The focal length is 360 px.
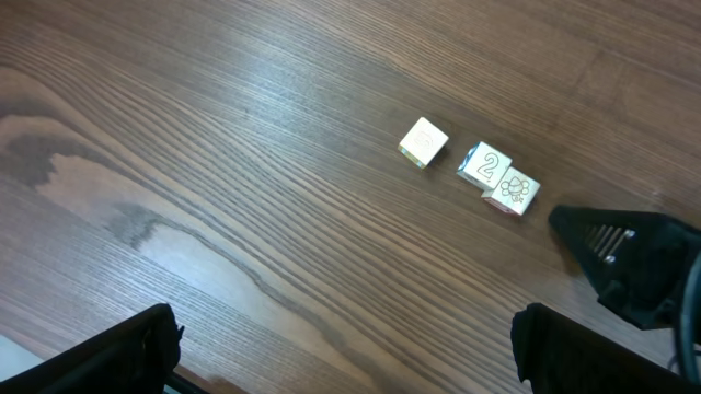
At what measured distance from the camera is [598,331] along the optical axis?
311mm

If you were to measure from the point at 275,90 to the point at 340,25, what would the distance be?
0.09 meters

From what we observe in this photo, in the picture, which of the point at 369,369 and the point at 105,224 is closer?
the point at 369,369

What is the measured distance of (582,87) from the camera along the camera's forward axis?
0.32 meters

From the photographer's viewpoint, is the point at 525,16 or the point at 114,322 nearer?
the point at 525,16

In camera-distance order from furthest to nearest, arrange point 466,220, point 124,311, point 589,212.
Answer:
point 124,311, point 466,220, point 589,212

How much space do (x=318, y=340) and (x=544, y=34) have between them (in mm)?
350

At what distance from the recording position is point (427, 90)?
0.33 meters

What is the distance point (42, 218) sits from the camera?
1.156 feet

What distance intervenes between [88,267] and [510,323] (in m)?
0.41

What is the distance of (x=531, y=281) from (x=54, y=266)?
1.505 ft

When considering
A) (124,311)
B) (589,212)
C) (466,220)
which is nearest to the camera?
(589,212)

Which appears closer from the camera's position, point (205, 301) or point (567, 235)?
point (567, 235)

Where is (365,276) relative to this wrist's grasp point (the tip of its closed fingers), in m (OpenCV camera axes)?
(0.013, 0.039, 0.232)

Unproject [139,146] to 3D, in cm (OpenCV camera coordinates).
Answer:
(-20.8, -5.0, 34.6)

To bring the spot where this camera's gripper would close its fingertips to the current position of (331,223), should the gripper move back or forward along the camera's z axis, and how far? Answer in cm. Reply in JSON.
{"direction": "forward", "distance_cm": 23.5}

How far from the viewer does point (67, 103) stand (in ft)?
1.16

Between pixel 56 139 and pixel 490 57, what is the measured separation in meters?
0.43

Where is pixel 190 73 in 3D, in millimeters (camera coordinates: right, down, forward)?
(-157, -120, 344)

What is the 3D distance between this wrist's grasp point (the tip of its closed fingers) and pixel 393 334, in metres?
0.25

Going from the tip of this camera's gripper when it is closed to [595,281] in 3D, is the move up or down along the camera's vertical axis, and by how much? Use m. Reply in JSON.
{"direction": "down", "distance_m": 0.025}

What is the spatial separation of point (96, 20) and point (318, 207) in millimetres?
293

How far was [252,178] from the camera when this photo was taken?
337mm

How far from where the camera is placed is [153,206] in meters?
0.34

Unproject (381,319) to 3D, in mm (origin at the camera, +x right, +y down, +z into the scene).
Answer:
(27, 111, 325)

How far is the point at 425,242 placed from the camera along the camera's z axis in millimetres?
324

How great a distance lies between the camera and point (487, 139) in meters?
0.32
